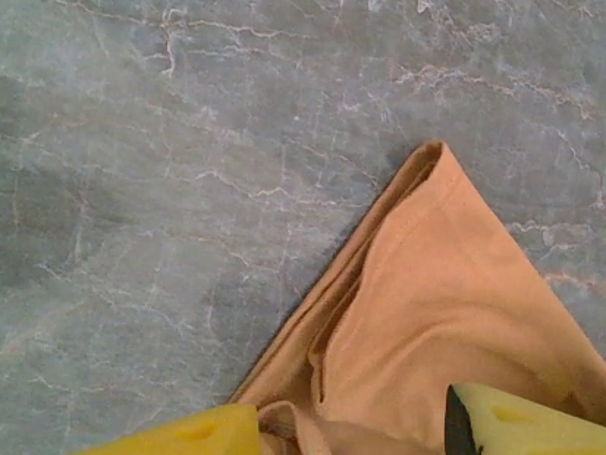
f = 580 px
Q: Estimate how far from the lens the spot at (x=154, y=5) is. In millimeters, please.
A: 185 millimeters.
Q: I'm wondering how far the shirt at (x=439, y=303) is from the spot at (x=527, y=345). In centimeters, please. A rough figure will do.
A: 7 centimeters.
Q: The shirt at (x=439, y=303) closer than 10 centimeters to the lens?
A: No.
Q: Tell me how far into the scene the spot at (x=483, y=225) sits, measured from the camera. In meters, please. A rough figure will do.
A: 0.27 meters.
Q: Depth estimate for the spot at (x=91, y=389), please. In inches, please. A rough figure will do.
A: 8 inches.
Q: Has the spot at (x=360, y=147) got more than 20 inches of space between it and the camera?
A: No.
